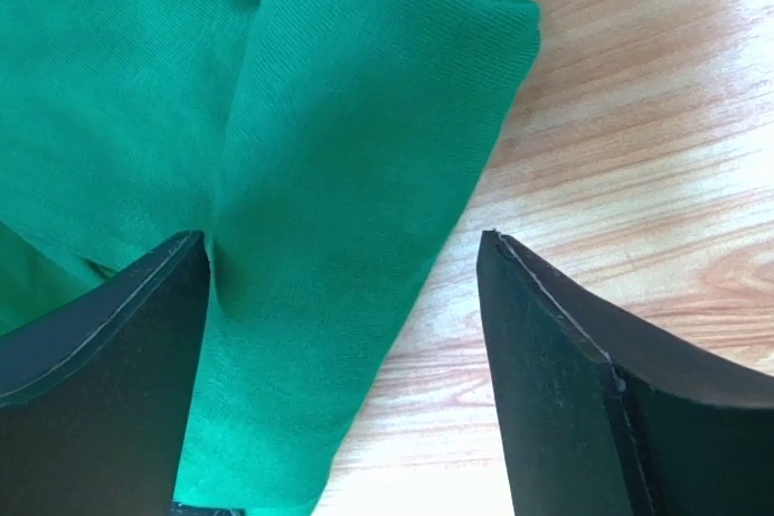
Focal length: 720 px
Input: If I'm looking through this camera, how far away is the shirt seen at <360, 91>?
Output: about 0.139 m
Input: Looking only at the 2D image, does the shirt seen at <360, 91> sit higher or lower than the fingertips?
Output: higher
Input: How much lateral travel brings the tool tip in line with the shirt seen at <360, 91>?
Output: right by 0.004 m
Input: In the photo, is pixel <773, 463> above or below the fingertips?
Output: below
